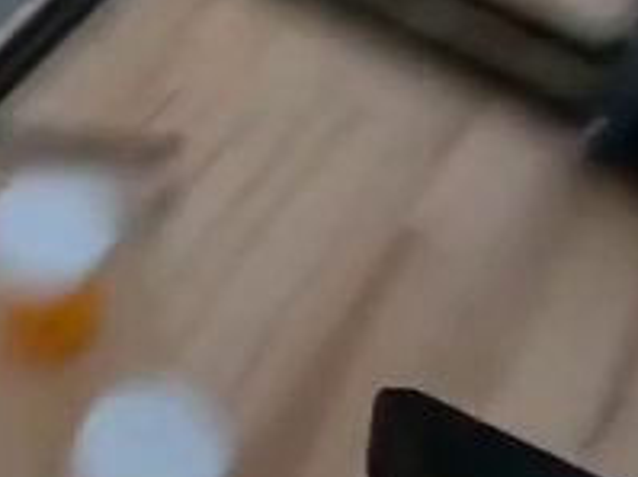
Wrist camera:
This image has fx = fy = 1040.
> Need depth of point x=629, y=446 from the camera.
59.0cm.
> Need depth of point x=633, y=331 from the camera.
63.1cm.
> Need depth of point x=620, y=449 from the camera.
58.9cm.
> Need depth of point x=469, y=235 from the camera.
64.6cm.
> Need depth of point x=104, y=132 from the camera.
63.5cm.
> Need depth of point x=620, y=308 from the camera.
63.7cm.
